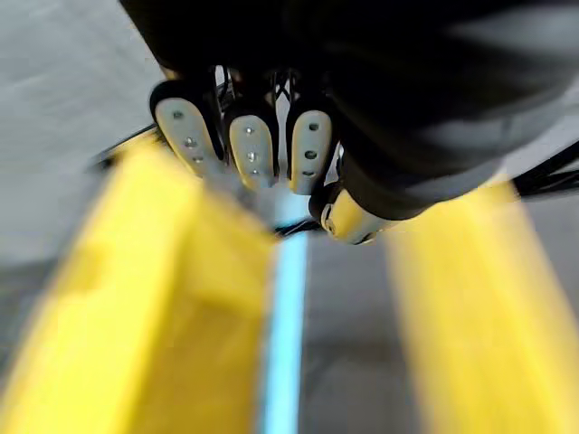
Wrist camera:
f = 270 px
Judging by depth only, is the point at [349, 119] nearer to the viewer than the point at [226, 115]? Reply YES or NO. YES
How far is it from the point at [495, 99] over to the point at [226, 115]? Give it in centimetres. 8.5 cm
I need to know: is the point at [412, 193] nearer the camera than the point at [495, 99] is? Reply YES or NO. NO
From the camera, how far is the point at [196, 127]? Give it in centimetres. 9.7 cm
Kindly provide the distance between the point at [138, 30] and the point at [263, 133]. Give it in centimetres. 4.7 cm
does the point at [138, 30] exceed 3 cm in distance from the camera
Reply YES or NO. YES
What's the depth of the point at [263, 133] in this frame? Give it in centimetres. 10.4 cm
